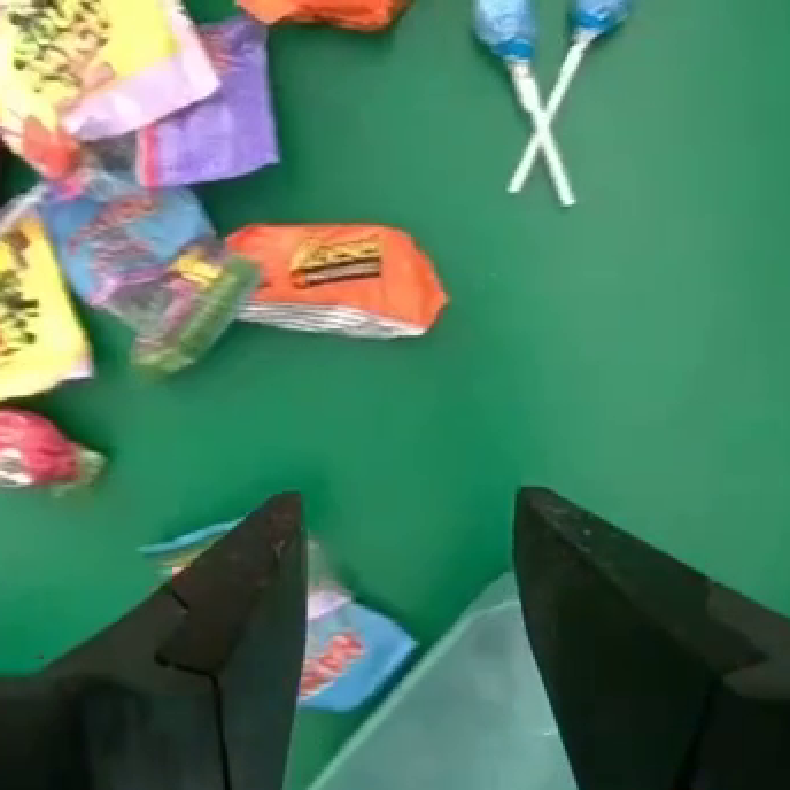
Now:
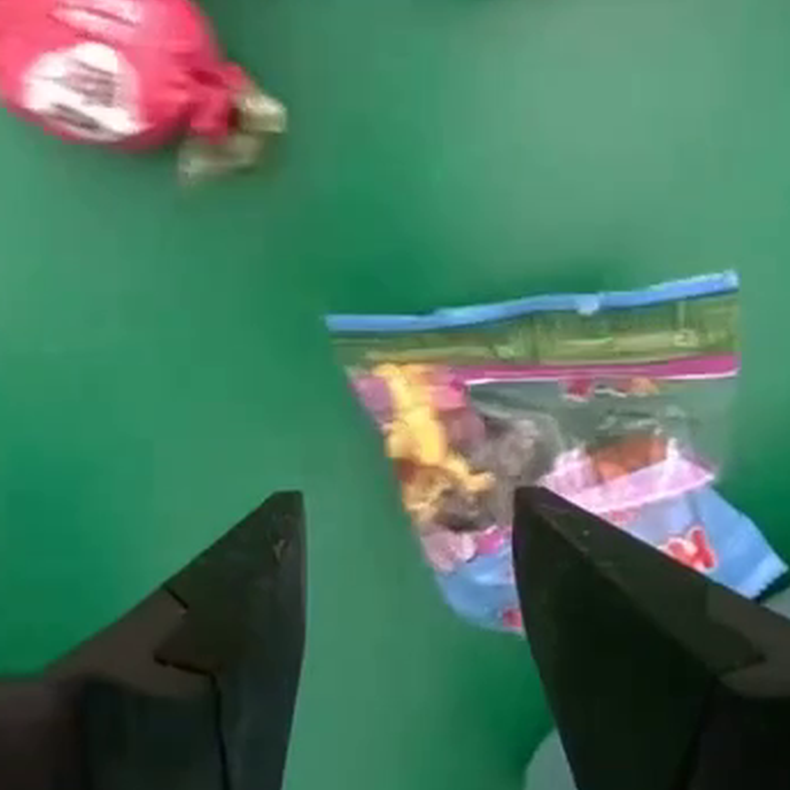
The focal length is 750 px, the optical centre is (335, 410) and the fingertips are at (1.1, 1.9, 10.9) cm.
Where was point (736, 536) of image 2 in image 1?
[376, 631]
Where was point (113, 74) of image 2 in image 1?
[17, 459]
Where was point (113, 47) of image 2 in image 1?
[14, 447]
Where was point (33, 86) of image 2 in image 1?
out of view
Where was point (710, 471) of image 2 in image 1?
[349, 592]
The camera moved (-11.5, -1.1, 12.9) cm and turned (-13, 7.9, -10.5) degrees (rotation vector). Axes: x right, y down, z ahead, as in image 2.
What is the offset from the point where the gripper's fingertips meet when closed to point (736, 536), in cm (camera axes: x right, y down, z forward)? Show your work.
Same point in image 1: (376, 631)
Lens distortion: small
Corrected for the turn = (376, 631) rotated by (13, -7.9, 10.5) degrees = (249, 450)
Disparity in x = 249 - 736 = -487 px
Pixels from centre = 249 - 335 = -86 px
Depth = (focal length * move right - pixels from centre * move ahead) / disparity = (750 * (-11.5) - (-86) * 12.9) / (-487) = (-8625 - (-1109.4)) / (-487) = -7515.6 / (-487) = 15.4 cm
Right of the camera = (x - centre x) * depth / focal length = (736 - 335) * 15.4 / 750 = 8.2 cm
Down from the camera = (y - centre y) * depth / focal length = (536 - 410) * 15.4 / 750 = 2.6 cm
From the fingertips = (right, down, depth) - fingertips = (8.2, 2.6, 15.4) - (1.1, 1.9, 10.9) = (7.1, 0.7, 4.5) cm
Is that point where the fingertips would close? no
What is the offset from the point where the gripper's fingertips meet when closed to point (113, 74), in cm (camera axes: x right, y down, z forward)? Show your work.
Same point in image 1: (17, 459)
Lens distortion: small
Corrected for the turn = (17, 459) rotated by (13, -7.9, 10.5) degrees = (-109, 211)
Disparity in x = -109 - 113 = -222 px
Pixels from centre = -109 - 335 = -444 px
Depth = (focal length * move right - pixels from centre * move ahead) / disparity = (750 * (-11.5) - (-444) * 12.9) / (-222) = (-8625 - (-5727.6)) / (-222) = -2897.4 / (-222) = 13.1 cm
Right of the camera = (x - centre x) * depth / focal length = (113 - 335) * 13.1 / 750 = -3.9 cm
Down from the camera = (y - centre y) * depth / focal length = (74 - 410) * 13.1 / 750 = -5.9 cm
From the fingertips = (right, down, depth) - fingertips = (-3.9, -5.9, 13.1) - (1.1, 1.9, 10.9) = (-5.0, -7.8, 2.2) cm
Is that point where the fingertips would close? no
